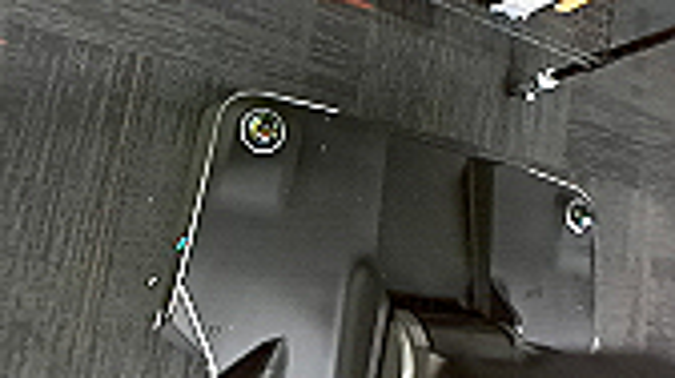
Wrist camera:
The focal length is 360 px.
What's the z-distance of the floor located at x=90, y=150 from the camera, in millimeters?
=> 604 mm
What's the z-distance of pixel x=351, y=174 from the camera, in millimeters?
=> 477 mm
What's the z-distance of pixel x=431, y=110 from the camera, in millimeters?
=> 852 mm
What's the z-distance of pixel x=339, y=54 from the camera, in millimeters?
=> 773 mm
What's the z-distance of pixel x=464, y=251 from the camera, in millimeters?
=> 560 mm
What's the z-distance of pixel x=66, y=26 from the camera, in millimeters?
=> 598 mm
